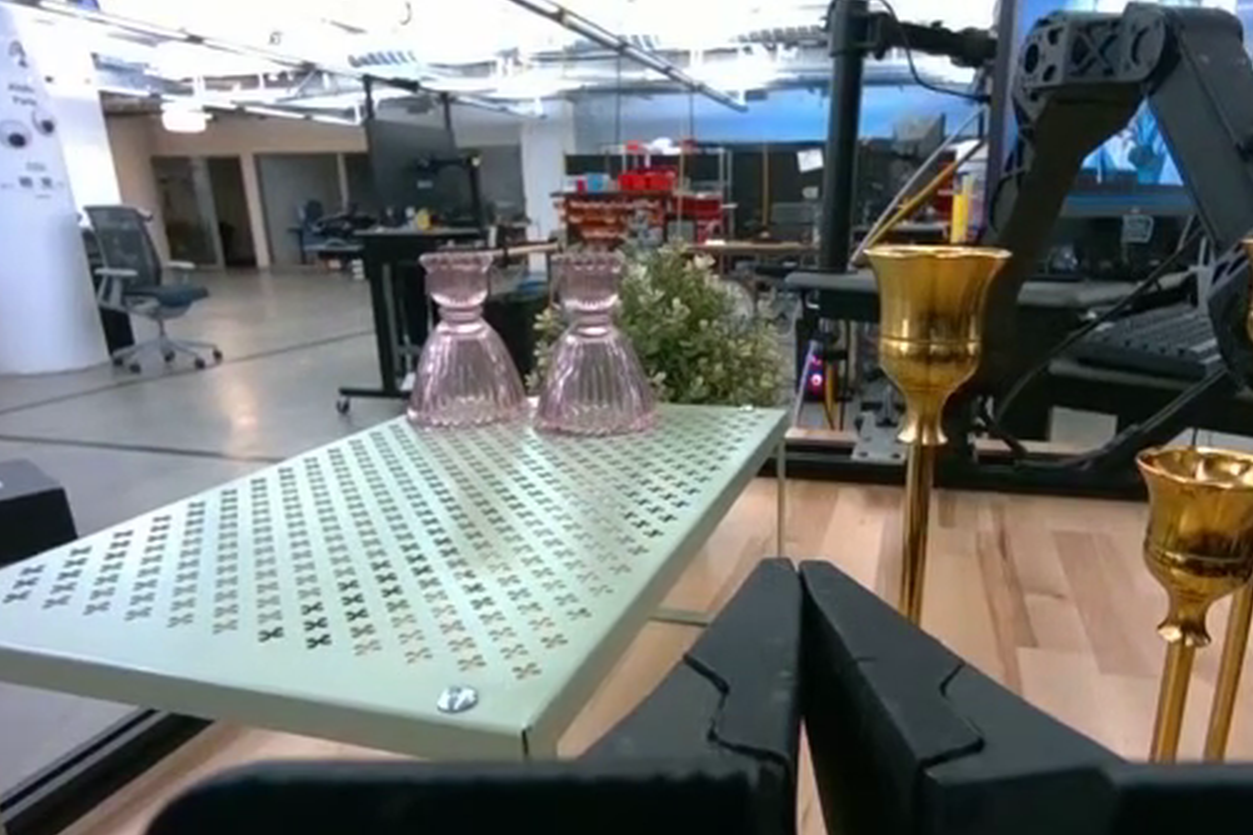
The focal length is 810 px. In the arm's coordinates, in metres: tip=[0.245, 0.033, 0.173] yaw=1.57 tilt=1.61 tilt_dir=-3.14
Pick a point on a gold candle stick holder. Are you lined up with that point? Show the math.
Gold candle stick holder: at (931, 278)
Spot straight below the gripper: below the image
Offset right in the image ≈ 0.036 m
Offset up in the image ≈ 0.082 m
Image right, in the arm's axes = (cos(yaw), sin(yaw)) = (cos(1.57), sin(1.57)) = (0.001, 1.000)
Image up, in the arm's axes = (-sin(yaw), cos(yaw)) = (-1.000, 0.001)
Move = offset right · image right + offset up · image up = 0.036 · (0.001, 1.000) + 0.082 · (-1.000, 0.001) = (-0.082, 0.036) m
Goal = tip + move = (0.245, 0.033) + (-0.082, 0.036) = (0.163, 0.069) m
Length of the move = √((-0.082)² + 0.036²) = 0.090 m
Lined up (within 0.02 m)? 0.090 ≥ 0.02, so no
